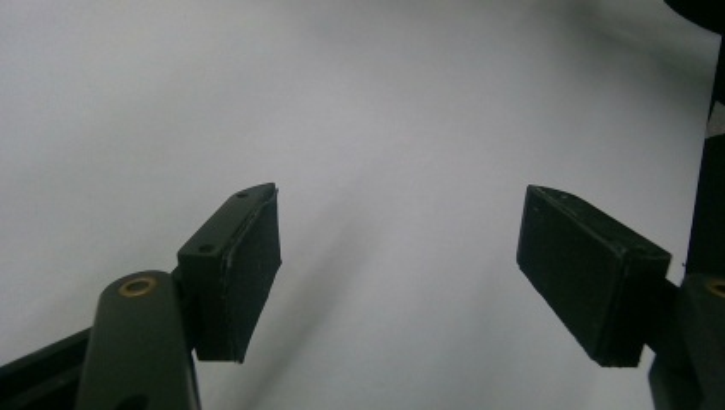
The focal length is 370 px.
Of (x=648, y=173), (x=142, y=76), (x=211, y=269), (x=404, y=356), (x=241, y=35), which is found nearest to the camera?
(x=211, y=269)

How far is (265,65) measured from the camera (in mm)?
194

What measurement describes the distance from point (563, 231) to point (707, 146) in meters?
0.24

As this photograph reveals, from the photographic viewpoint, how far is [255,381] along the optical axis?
0.13 m

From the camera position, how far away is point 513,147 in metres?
0.21

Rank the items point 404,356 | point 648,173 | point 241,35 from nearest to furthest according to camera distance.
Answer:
1. point 404,356
2. point 241,35
3. point 648,173

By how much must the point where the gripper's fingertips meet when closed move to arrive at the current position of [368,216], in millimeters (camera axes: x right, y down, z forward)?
(-7, -1, 57)

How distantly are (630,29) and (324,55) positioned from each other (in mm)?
244

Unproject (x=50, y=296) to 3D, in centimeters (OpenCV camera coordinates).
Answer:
(-11.0, 3.3, 13.0)

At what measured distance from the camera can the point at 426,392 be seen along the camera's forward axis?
0.14m

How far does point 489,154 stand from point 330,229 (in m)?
0.10

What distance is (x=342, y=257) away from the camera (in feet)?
0.52

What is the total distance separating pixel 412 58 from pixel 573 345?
0.563ft

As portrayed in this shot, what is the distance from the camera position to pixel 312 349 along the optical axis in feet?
0.46

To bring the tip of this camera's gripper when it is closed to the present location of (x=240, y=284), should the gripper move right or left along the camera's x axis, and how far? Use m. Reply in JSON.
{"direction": "left", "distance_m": 0.035}

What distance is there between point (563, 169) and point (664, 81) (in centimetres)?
13.6

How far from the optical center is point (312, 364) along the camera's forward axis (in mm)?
139

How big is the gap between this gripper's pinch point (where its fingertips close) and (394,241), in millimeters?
55

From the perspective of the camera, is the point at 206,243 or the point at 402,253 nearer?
the point at 206,243

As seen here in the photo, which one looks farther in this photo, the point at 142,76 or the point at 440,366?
the point at 142,76

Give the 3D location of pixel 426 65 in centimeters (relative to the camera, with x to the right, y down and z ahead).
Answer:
(3.9, -8.2, 21.9)

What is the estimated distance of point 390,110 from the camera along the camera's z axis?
199 millimetres

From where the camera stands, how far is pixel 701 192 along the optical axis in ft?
0.74

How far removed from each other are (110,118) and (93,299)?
8.0 cm

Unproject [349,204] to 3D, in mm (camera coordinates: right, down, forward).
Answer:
(-5, 0, 170)

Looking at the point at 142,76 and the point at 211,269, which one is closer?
the point at 211,269

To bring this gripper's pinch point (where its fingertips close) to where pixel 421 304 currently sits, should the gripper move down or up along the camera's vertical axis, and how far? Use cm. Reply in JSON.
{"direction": "down", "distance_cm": 3.6}
